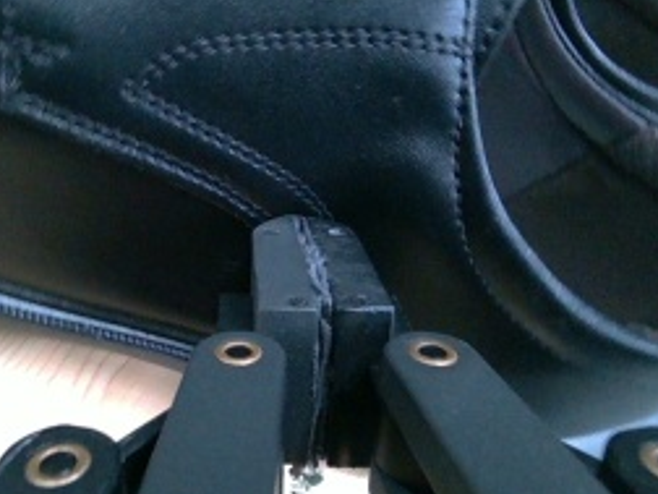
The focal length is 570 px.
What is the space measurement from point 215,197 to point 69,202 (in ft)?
0.097

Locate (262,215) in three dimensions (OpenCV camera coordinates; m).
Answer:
(-0.013, -0.006, 0.111)

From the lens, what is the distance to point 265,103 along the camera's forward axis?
99 mm

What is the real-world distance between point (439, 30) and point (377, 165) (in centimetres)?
2.4

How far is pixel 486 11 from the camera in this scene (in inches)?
3.90

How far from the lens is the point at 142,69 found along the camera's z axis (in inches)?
3.65

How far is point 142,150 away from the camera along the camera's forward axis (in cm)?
9.7

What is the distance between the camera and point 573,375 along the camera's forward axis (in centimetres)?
12.4

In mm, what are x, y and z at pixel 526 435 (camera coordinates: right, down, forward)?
(21, 20, 64)

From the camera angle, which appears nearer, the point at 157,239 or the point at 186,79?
the point at 186,79

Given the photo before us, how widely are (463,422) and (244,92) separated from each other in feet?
0.208

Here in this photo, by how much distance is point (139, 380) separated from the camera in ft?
0.439

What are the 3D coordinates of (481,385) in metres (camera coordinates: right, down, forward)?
(0.018, 0.017, 0.072)

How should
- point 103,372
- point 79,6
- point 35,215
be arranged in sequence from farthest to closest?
point 103,372 > point 35,215 > point 79,6

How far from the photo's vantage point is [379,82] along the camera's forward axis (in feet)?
0.326

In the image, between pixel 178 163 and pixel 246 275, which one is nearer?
pixel 178 163

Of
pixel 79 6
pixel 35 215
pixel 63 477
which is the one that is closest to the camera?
pixel 63 477

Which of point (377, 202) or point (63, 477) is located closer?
point (63, 477)

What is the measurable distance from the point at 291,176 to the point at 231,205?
0.042ft

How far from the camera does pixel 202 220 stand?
0.365 ft

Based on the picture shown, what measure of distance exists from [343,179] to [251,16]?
33 millimetres

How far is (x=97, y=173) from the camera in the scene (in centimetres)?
10.0

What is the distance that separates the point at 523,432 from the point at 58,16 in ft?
0.312
